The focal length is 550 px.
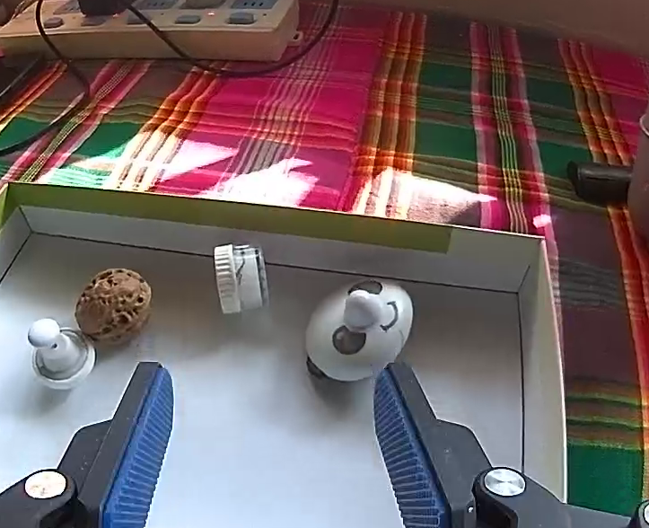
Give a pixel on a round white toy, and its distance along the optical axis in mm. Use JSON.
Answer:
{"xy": [358, 330], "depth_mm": 195}

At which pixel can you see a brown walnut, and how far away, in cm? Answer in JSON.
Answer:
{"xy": [113, 303], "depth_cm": 19.6}

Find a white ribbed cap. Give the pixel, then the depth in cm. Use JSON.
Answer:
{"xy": [241, 277], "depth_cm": 20.8}

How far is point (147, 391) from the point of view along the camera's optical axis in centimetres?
10.4

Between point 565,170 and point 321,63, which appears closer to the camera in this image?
point 565,170

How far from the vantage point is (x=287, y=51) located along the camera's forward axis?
1.246ft

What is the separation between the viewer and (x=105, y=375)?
0.204m

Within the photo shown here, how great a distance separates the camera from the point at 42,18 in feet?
1.298

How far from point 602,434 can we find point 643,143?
0.455ft

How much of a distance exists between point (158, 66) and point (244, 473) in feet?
0.989

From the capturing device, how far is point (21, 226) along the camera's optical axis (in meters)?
0.243

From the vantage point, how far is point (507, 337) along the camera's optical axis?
21.6 cm

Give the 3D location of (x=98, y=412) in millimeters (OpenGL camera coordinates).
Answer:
(-85, -58, -193)

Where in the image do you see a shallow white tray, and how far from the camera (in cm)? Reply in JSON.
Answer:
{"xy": [273, 472], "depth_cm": 18.2}

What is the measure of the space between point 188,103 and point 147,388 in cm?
26.3

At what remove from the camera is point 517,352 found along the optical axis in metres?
0.212

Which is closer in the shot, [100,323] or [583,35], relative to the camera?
[100,323]

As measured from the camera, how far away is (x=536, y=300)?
204 mm

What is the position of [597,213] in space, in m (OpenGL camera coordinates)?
(0.148, 0.026, -0.272)

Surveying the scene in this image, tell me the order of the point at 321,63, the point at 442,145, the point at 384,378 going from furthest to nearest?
the point at 321,63 → the point at 442,145 → the point at 384,378

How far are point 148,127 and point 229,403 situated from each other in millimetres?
189
